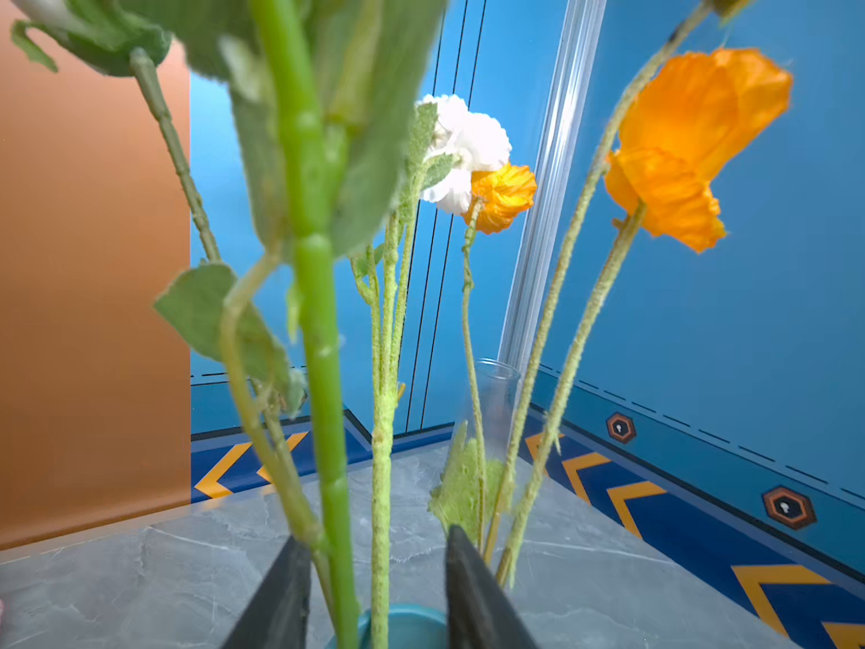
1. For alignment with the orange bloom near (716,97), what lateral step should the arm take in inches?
3.9 inches to the right, approximately.
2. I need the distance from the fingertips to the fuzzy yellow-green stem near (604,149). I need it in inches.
Estimated at 5.5 inches.
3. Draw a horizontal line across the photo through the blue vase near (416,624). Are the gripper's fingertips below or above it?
The gripper's fingertips appear above the blue vase near (416,624) in the photo.
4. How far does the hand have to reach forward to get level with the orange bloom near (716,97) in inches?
2.5 inches from the fingertips.
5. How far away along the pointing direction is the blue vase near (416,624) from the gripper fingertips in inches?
0.9 inches or so.
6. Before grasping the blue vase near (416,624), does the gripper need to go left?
no
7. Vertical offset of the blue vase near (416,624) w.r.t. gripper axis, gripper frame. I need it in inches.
2.9 inches down relative to the gripper axis.
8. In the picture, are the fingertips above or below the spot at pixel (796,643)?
In the picture, the fingertips are above the spot at pixel (796,643).
